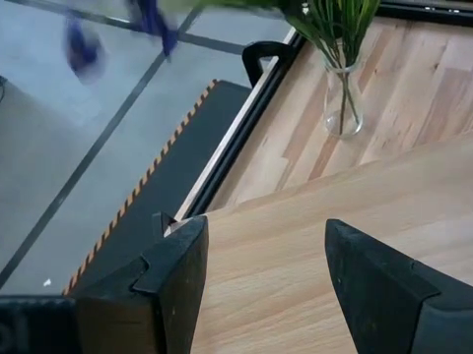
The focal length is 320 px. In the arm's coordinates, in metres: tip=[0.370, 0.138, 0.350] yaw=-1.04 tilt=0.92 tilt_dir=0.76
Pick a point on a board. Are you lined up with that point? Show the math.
Board: at (438, 187)
Where the gripper would land if lowered vertically: (321, 315)
Gap right in the image ≈ 0.119 m
Gap up in the image ≈ 0.104 m
Image right, in the arm's axes = (cos(yaw), sin(yaw)) = (cos(-1.04), sin(-1.04)) = (0.506, -0.862)
Image up, in the arm's axes = (-sin(yaw), cos(yaw)) = (0.862, 0.506)
Move = gap right · image right + gap up · image up = 0.119 · (0.506, -0.862) + 0.104 · (0.862, 0.506) = (0.150, -0.050) m
Target = tip + move = (0.370, 0.138) + (0.150, -0.050) = (0.520, 0.088) m
Distance to move = √(0.150² + (-0.050)²) = 0.158 m
Lined up (within 0.02 m)? 0.158 ≥ 0.02, so no
